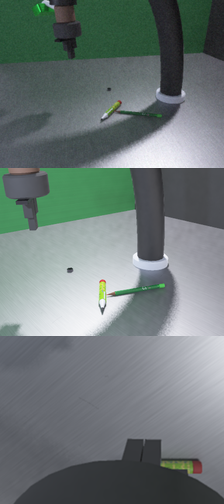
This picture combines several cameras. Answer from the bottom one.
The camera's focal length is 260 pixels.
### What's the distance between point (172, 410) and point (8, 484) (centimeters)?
22.5 centimeters.

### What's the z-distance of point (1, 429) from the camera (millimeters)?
320 millimeters.

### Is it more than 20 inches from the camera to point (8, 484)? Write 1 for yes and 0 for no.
0

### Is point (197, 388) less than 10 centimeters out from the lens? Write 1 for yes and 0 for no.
0

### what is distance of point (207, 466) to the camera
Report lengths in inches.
12.0 inches.

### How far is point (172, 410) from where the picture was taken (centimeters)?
27.8 centimeters.

